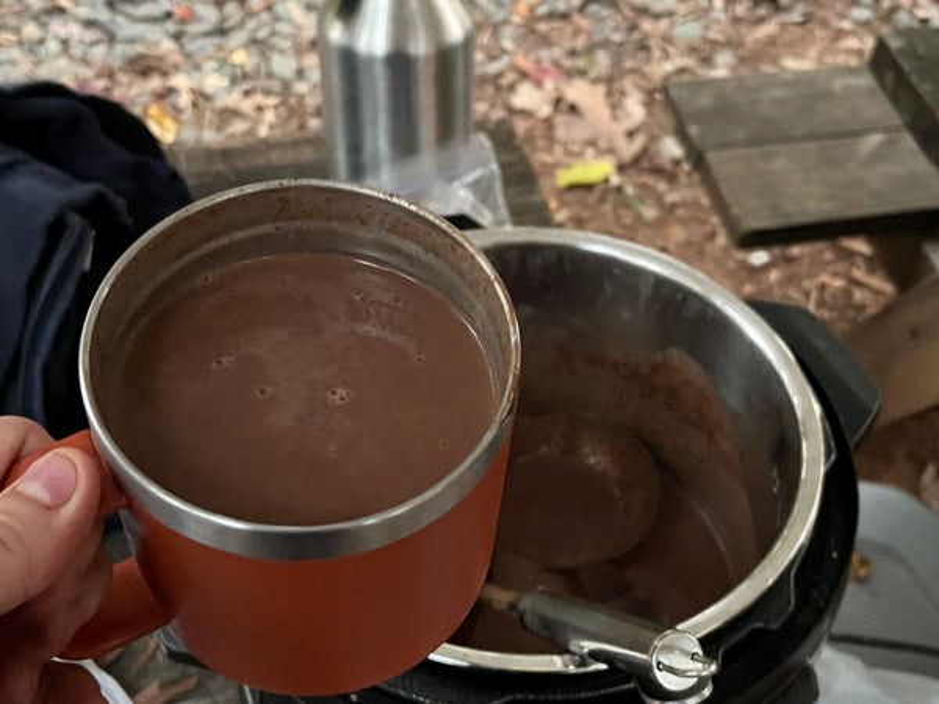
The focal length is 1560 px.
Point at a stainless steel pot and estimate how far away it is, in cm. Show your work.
Pixel: (725, 354)
Edges: (581, 232), (778, 579)
Apparent size = sqrt((778 - 581)^2 + (579 - 232)^2) = 399 px
True size ≈ 20.0 cm
Depth = focal length * true size / apparent size = 1560 * 20.0 / 399 = 78.2 cm
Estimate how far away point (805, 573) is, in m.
0.696
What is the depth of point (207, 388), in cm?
53.8
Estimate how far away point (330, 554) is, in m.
0.508
